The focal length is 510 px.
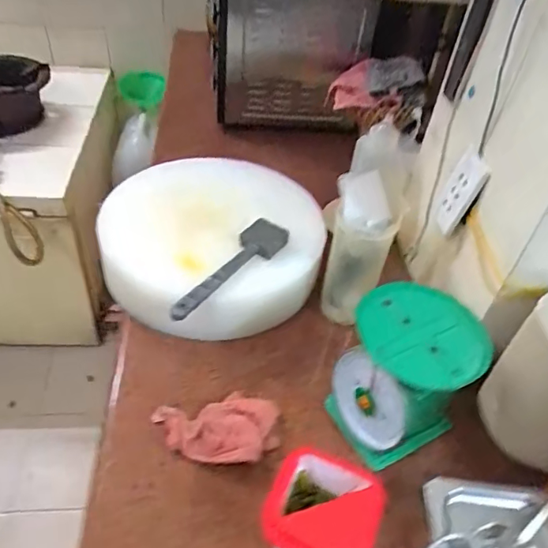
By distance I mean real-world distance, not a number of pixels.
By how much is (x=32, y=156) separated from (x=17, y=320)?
505mm

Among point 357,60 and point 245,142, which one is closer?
point 357,60

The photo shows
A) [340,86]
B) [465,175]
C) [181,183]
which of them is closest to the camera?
[465,175]

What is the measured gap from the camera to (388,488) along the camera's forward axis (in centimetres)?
67.1

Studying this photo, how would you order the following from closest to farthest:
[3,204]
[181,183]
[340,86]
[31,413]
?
[181,183] → [340,86] → [3,204] → [31,413]

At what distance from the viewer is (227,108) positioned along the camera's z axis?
1.154 m

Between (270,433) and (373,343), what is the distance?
19.8 cm

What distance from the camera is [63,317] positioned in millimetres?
1580

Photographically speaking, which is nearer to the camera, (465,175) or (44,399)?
(465,175)

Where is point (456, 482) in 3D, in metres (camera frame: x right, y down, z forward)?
(0.224, 0.256, 0.625)

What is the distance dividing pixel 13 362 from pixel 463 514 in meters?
1.510

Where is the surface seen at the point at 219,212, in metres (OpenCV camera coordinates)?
(-0.097, -0.111, 0.913)

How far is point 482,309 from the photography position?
70.6 centimetres

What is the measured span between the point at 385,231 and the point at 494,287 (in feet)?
0.559

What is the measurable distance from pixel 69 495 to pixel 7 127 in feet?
3.902

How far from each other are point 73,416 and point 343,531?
1.272m

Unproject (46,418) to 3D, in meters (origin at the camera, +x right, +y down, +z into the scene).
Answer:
(-0.698, 0.443, 1.565)

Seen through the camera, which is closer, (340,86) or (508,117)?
(508,117)

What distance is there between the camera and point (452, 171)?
75.3 centimetres

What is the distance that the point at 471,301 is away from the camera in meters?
0.730

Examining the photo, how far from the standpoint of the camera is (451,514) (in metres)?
0.599

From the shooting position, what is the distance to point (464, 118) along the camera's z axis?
72.5 centimetres

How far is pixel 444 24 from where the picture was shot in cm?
99.4
